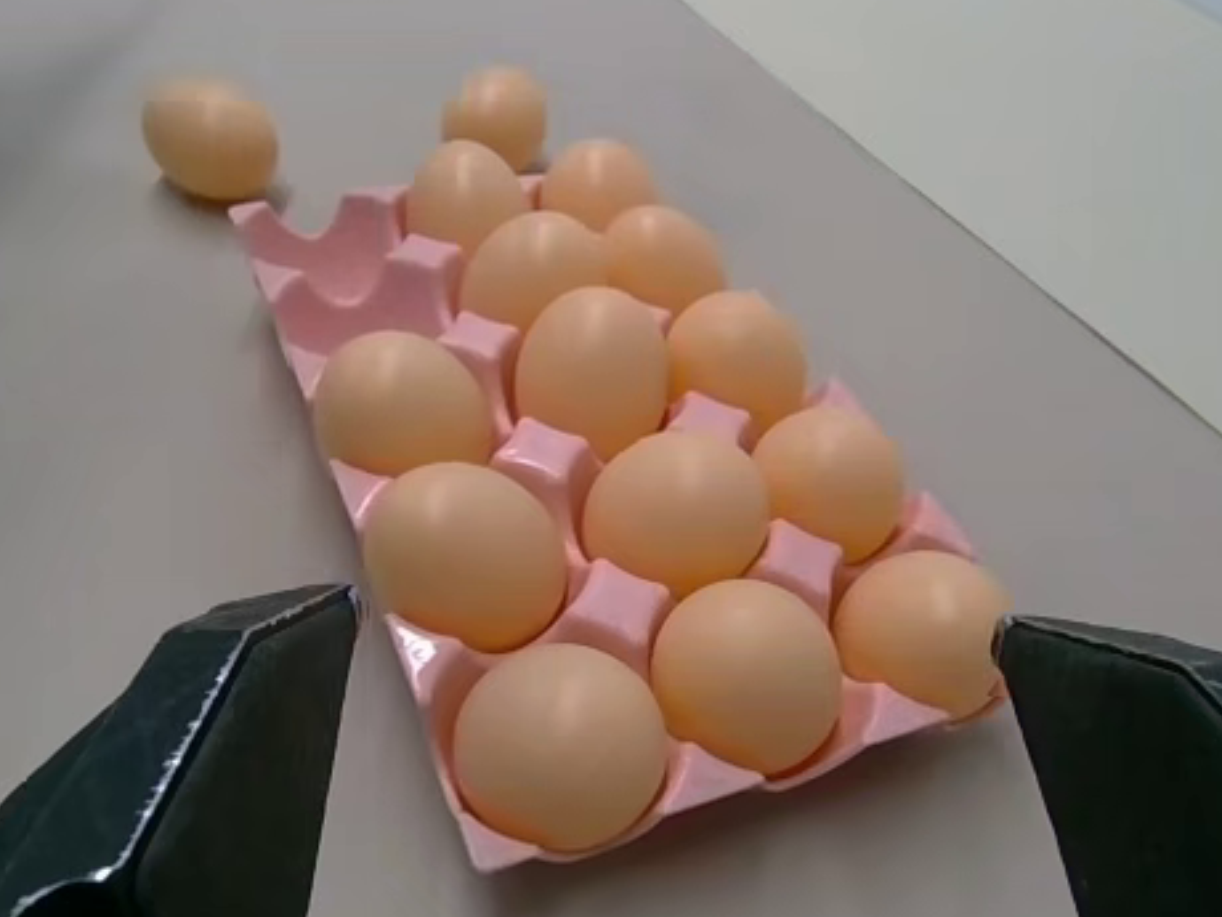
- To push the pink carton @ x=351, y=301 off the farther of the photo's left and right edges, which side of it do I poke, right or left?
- left
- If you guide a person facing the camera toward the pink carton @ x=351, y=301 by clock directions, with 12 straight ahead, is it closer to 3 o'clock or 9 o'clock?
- 3 o'clock
